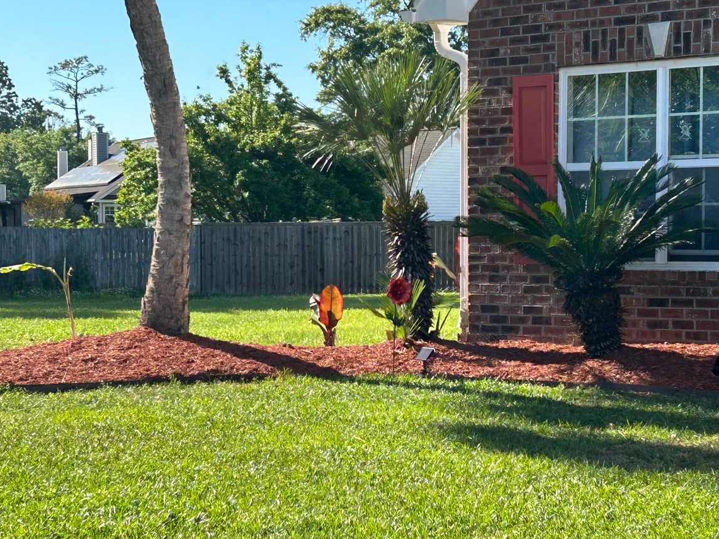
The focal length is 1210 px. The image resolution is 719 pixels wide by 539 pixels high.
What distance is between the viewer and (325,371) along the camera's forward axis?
10.7 meters

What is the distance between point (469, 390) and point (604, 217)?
1774 millimetres

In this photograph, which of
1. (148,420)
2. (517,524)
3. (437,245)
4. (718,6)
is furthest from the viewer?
(437,245)

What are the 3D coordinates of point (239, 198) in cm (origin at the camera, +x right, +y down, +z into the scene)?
(-299, -178, 3018)

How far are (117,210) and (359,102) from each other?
24.3 m

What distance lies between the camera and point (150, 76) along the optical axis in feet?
39.5

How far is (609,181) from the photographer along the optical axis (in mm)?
11247

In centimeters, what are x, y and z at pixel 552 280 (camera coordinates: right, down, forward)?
(181, 10, 1135)

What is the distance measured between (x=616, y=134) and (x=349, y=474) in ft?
19.0

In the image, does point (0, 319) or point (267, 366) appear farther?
point (0, 319)

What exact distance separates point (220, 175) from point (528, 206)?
19727 millimetres

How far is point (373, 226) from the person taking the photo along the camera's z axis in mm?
26978

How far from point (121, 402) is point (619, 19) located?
18.6ft

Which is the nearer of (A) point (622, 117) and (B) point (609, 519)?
(B) point (609, 519)

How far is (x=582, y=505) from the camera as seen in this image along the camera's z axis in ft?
19.2

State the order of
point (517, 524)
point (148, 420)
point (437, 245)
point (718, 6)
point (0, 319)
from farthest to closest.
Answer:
point (437, 245)
point (0, 319)
point (718, 6)
point (148, 420)
point (517, 524)

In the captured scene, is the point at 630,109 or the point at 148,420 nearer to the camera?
the point at 148,420

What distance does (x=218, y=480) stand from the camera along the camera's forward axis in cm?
642

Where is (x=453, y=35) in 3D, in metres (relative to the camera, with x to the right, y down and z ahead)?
(1.33, -3.31, 17.08)

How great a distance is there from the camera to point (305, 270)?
26842 mm

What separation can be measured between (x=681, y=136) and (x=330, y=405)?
14.2ft

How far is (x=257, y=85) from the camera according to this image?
32.7 meters

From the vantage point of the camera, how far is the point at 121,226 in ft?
104
